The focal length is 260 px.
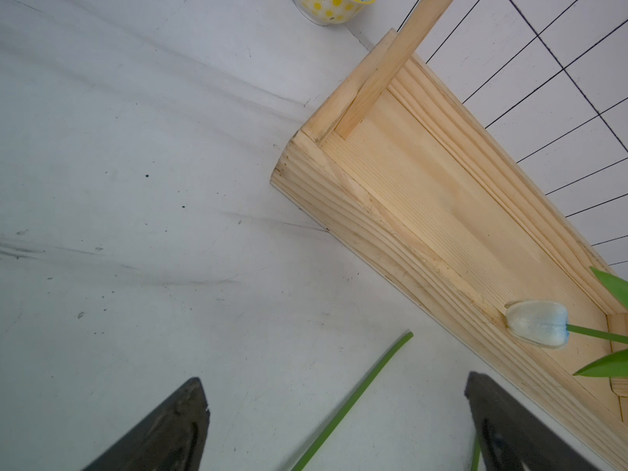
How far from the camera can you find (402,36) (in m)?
0.184

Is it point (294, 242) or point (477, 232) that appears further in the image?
point (477, 232)

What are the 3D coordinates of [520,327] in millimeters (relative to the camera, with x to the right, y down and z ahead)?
(163, 68, 197)

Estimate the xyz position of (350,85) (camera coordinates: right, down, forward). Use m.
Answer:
(0.033, -0.120, 0.226)

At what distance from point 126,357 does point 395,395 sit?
0.186 meters

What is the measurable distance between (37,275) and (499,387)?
0.210 metres

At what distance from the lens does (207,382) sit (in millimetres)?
159

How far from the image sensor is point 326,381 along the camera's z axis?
0.618ft

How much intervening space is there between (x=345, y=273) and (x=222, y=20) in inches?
9.58

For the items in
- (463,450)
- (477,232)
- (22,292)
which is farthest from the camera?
(477,232)

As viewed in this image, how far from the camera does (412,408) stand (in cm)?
21.0

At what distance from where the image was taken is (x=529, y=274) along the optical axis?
0.335 metres

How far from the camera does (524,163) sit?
0.374 meters

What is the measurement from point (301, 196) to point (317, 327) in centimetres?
9.4

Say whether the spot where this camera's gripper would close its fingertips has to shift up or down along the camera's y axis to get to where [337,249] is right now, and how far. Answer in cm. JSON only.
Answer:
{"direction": "up", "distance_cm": 3.9}

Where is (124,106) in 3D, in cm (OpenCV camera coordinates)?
(-12.8, -8.2, 19.0)

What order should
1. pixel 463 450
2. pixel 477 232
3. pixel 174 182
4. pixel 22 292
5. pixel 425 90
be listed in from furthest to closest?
pixel 477 232
pixel 425 90
pixel 463 450
pixel 174 182
pixel 22 292

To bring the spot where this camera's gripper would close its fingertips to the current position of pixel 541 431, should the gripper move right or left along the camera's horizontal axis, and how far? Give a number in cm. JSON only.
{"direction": "right", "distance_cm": 5.1}

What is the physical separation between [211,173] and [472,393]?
195 millimetres

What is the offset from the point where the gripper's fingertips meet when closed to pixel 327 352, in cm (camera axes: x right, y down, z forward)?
(0.4, 3.1, 10.1)

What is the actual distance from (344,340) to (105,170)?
193 millimetres

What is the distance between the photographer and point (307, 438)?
0.562 feet

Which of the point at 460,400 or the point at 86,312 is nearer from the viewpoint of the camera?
the point at 86,312

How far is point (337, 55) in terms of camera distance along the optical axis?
31.4 cm

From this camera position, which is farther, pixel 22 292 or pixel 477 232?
pixel 477 232

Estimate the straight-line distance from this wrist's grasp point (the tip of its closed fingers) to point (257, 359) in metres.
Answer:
0.094

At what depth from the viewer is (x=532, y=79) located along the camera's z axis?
30.1 centimetres
